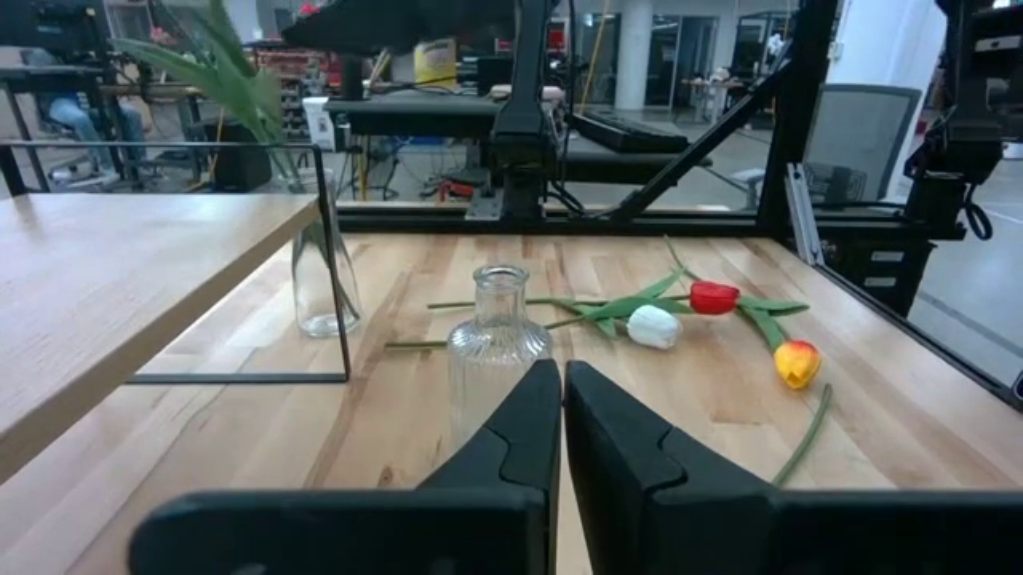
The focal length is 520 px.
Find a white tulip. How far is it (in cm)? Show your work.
Pixel: (656, 328)
Endpoints: (630, 316), (676, 339)
Size in the image = √((676 - 630)² + (339 - 316)²) = 51 px
Actual size ≈ 4.2 cm
Distance = focal length · actual size / size in the image = 520 · 4.2 / 51 = 42.8 cm
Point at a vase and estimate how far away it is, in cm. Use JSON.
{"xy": [499, 342], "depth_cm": 26.5}
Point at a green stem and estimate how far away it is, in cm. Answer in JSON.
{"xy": [801, 452], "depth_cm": 32.5}
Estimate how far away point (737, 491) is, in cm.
5.6
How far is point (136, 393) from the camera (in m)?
0.37
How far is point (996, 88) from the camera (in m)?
0.58
